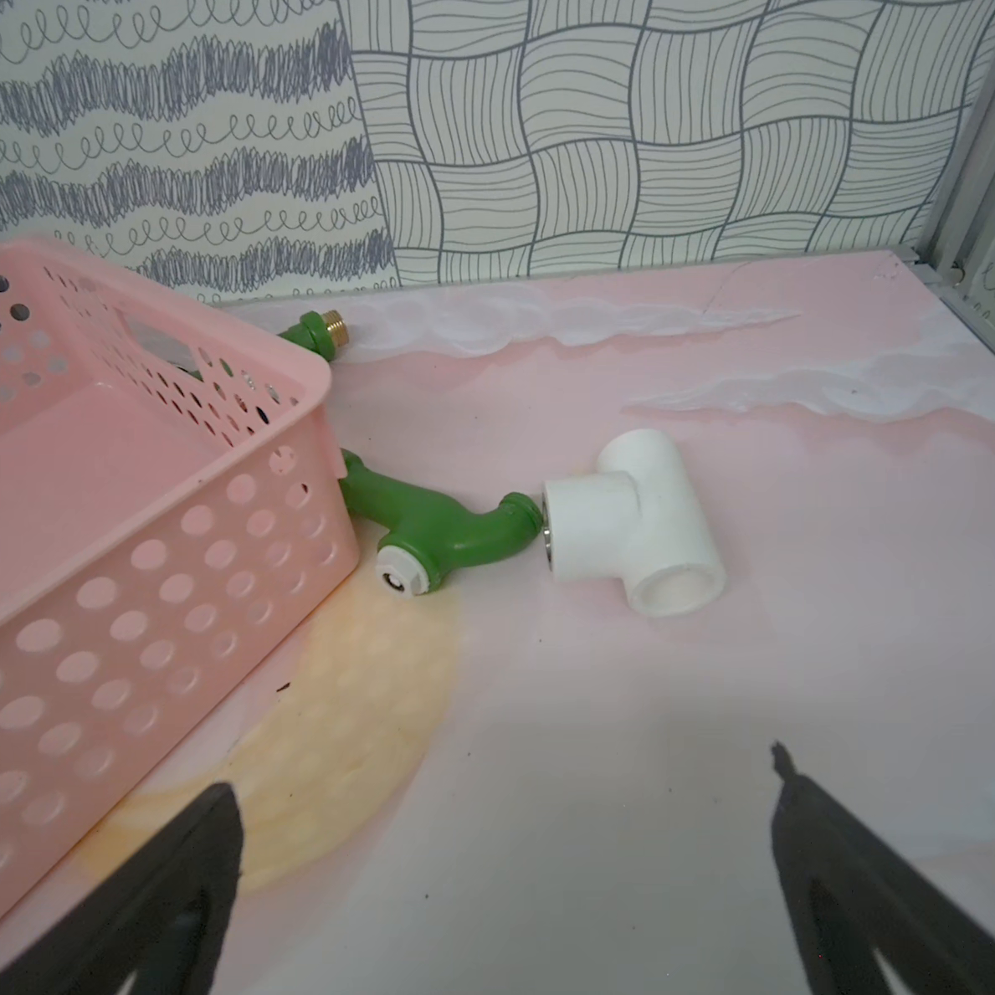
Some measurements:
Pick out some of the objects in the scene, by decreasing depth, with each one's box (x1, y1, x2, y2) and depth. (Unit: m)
1. green pipe fitting: [280, 310, 348, 362]; 0.341 m
2. green pipe fitting: [341, 450, 543, 596]; 0.220 m
3. white pipe tee fitting: [544, 429, 726, 617]; 0.201 m

